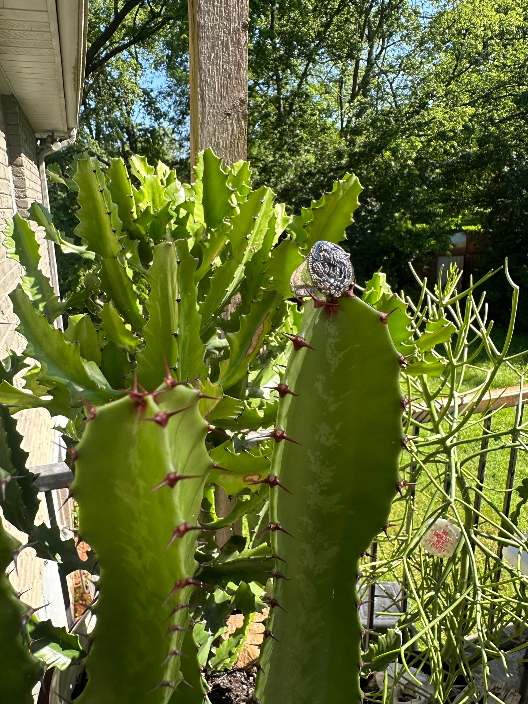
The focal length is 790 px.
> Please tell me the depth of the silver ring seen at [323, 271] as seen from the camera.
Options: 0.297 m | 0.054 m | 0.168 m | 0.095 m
0.297 m
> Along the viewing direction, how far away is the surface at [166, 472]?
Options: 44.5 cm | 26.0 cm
26.0 cm
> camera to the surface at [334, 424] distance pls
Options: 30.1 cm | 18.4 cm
30.1 cm
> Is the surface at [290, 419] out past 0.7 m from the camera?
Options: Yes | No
No
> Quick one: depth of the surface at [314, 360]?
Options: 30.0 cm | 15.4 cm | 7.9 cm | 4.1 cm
30.0 cm
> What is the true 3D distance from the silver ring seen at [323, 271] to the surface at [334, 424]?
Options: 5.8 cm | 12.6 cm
5.8 cm
